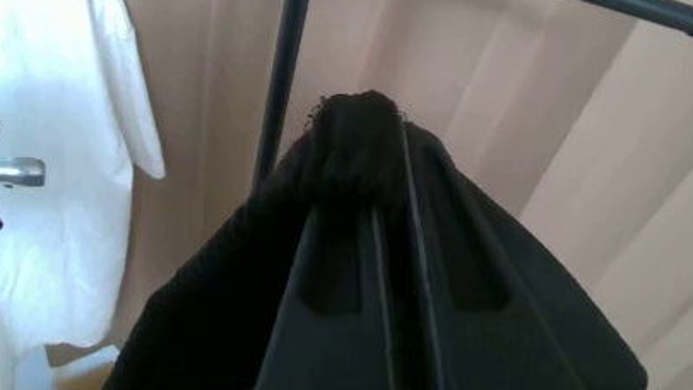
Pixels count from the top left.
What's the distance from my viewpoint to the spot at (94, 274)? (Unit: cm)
About 87.1 cm.
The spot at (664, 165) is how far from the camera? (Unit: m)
About 0.742 m.
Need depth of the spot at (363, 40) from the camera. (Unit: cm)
About 70.3 cm.
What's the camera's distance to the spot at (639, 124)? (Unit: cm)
About 70.3 cm.
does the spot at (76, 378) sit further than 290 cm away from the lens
No.
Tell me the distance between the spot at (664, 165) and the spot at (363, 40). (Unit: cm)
About 43.4 cm.
